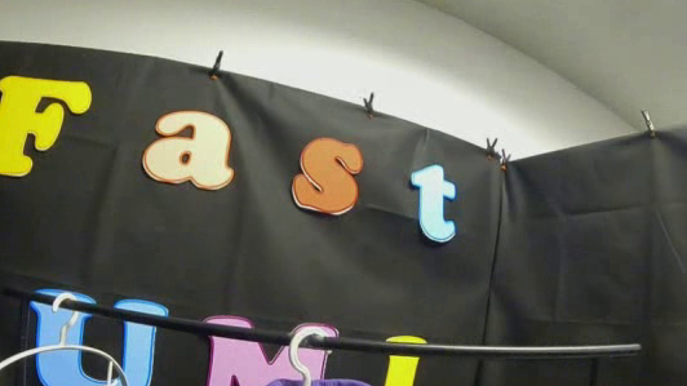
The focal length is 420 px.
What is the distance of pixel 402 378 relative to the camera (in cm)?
104.2

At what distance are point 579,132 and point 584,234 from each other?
1.401m

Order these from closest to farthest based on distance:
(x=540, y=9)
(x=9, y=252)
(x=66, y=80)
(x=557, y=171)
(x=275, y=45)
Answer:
(x=9, y=252) → (x=66, y=80) → (x=557, y=171) → (x=275, y=45) → (x=540, y=9)

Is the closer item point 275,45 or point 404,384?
point 404,384

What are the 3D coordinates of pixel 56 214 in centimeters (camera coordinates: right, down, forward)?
(-67.5, 3.7, 80.8)

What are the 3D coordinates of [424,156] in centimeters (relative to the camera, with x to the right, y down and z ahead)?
(26.5, -13.8, 133.6)

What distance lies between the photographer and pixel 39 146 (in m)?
0.833

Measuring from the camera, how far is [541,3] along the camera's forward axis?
1.821 m

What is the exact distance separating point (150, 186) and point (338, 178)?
0.517 metres

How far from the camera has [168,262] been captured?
2.957 feet

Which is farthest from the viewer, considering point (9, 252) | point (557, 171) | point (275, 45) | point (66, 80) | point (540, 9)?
point (540, 9)

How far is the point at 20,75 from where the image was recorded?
0.869m

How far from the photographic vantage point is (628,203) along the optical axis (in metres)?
0.972

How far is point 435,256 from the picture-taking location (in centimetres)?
121.2

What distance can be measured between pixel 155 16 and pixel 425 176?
3.982ft

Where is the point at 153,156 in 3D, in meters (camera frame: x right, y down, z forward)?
(-0.476, -0.116, 0.966)

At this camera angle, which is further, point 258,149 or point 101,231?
point 258,149

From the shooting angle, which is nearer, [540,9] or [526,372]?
[526,372]

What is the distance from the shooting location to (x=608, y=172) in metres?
1.041

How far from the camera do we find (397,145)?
1.313 m

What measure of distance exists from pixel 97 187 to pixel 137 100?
0.307 metres

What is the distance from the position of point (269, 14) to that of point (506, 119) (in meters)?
1.202

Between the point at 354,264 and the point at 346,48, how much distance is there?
110.3cm
